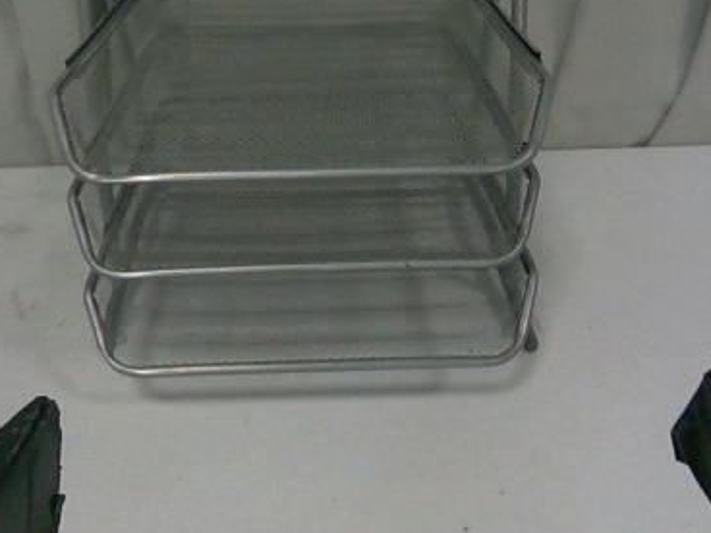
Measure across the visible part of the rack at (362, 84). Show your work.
True size ≈ 24.5 cm
Opposite edges: (61, 139), (544, 126)
Apparent size = √((544 − 61)² + (139 − 126)²) = 483 px
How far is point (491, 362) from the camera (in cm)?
43.4
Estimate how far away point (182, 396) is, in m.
0.48
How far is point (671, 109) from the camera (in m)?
0.72
